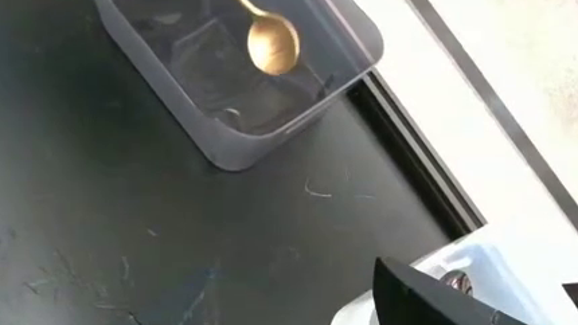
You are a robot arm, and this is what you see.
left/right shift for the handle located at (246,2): 28 millimetres to the left
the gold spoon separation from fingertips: 220 millimetres
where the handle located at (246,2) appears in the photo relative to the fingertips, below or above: above
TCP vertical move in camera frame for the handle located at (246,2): up
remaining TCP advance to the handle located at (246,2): 311 millimetres
